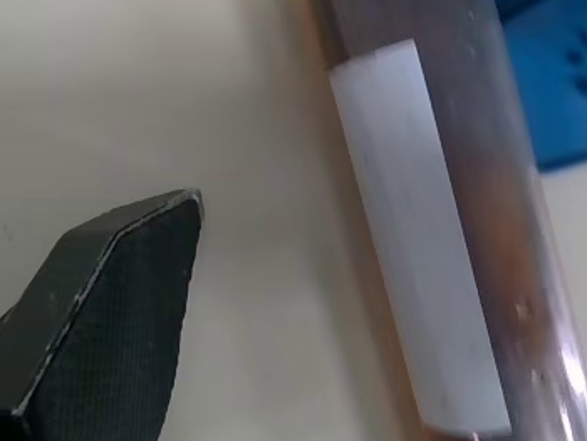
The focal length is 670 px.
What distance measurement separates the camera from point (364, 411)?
0.12 m

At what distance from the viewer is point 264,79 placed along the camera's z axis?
0.383 ft

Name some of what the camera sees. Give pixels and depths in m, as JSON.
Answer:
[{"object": "dark brown tube", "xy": [425, 237], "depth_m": 0.104}]

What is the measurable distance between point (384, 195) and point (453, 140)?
0.047ft

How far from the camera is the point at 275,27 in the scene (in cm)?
11.8

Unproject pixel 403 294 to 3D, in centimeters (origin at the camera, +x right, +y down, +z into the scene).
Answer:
(1.8, 1.2, 10.9)

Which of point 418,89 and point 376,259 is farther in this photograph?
point 376,259

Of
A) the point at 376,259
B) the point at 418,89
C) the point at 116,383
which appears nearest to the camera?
the point at 116,383

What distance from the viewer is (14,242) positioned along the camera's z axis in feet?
0.34

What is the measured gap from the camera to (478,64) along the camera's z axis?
101mm

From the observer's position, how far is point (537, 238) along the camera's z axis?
10.7cm

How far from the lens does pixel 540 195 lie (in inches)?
4.28

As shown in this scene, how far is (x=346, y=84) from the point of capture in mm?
106

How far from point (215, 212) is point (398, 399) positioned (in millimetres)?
49

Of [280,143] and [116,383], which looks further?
[280,143]

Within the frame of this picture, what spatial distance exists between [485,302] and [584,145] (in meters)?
0.05

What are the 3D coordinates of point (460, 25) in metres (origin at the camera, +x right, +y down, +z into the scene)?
(0.026, -0.031, 0.100)
